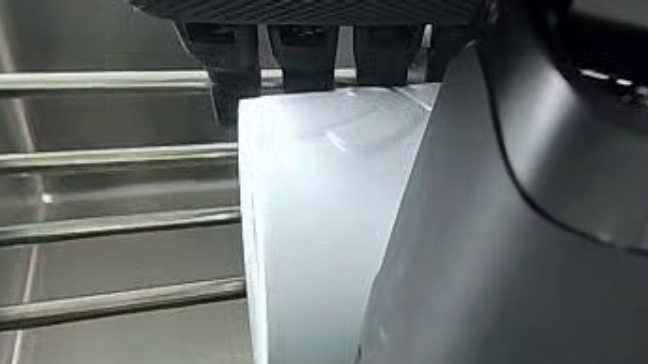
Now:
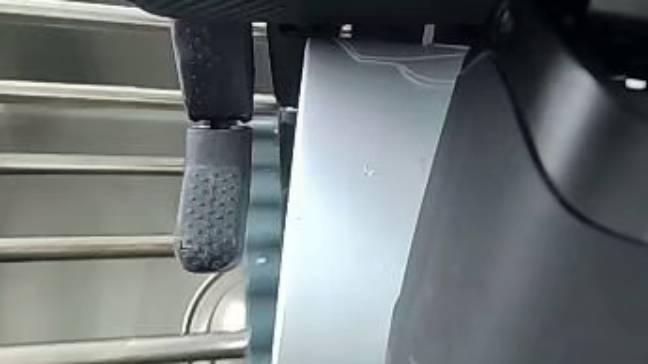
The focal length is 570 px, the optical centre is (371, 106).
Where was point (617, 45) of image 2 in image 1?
on the gripper
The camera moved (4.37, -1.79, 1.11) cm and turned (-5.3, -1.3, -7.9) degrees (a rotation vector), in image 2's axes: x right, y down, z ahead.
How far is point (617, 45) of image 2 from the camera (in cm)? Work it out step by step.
Match in image 1: it moves with the camera, so can't triangulate
Depth ≈ 6.8 cm
